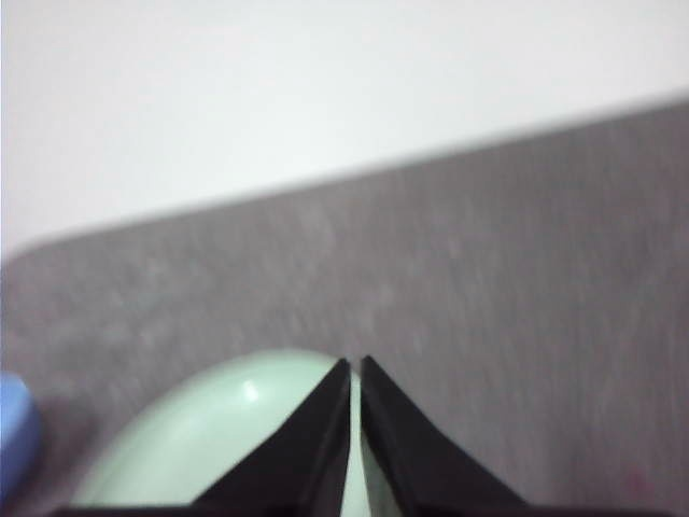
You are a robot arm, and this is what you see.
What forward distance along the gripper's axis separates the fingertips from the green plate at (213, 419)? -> I'd say 19.3 cm.
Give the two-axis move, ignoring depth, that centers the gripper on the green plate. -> Jog 10.5 cm to the left and 17.4 cm down.
